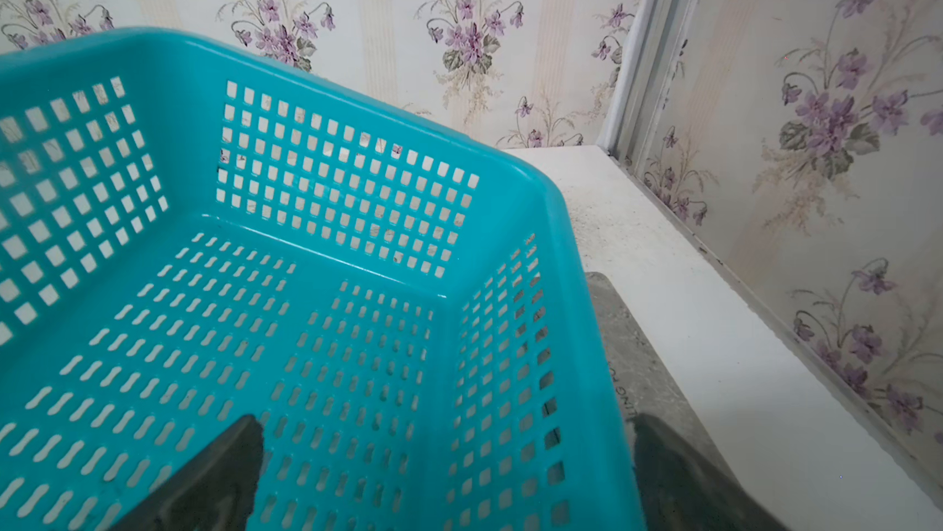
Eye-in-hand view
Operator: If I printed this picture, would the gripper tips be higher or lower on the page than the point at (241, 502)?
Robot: higher
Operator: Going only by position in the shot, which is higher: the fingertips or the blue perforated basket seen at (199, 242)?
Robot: the blue perforated basket seen at (199, 242)
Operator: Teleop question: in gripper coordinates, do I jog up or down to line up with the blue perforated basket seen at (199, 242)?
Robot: down
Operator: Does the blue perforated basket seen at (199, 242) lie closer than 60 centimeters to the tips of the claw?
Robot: yep
